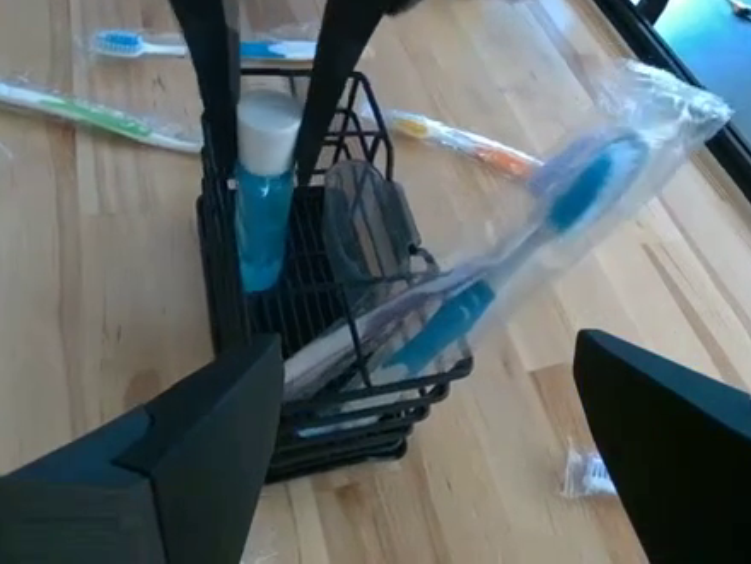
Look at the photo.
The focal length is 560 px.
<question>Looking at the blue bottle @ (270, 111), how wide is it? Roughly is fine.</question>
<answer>About 2cm.</answer>
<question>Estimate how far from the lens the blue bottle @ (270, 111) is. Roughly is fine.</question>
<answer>About 18cm.</answer>
